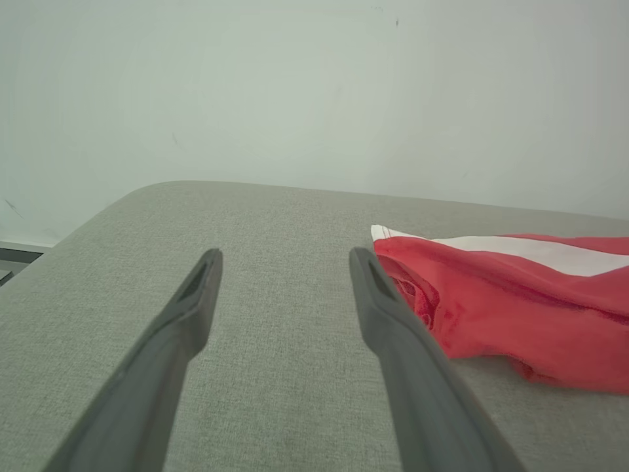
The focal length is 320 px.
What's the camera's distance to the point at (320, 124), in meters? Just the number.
0.620
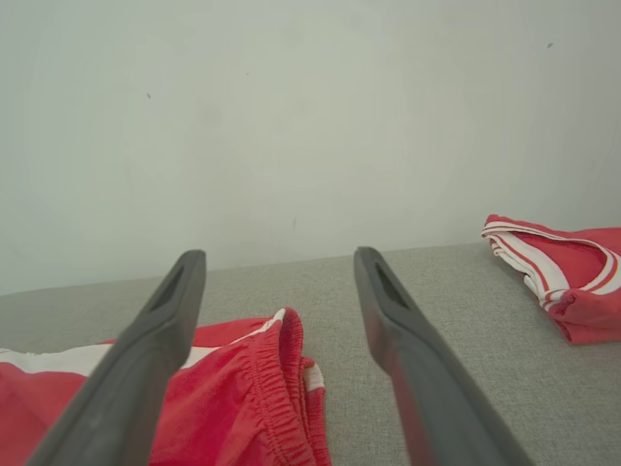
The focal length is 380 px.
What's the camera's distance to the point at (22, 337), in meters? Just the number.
0.409
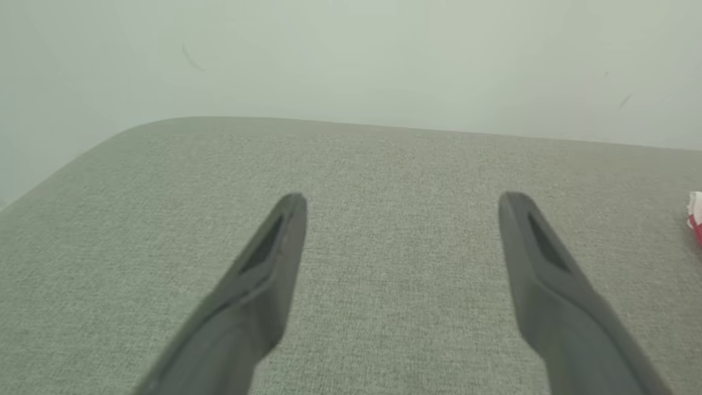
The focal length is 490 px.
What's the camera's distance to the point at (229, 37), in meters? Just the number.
0.642
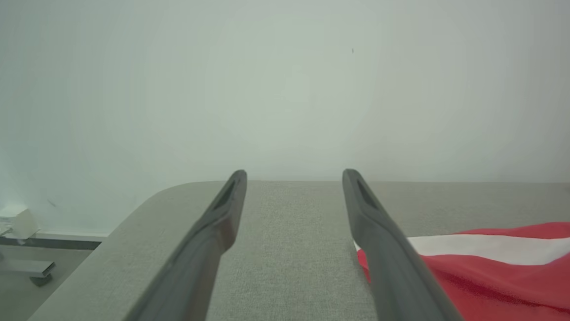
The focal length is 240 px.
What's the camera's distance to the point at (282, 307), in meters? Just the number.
0.230
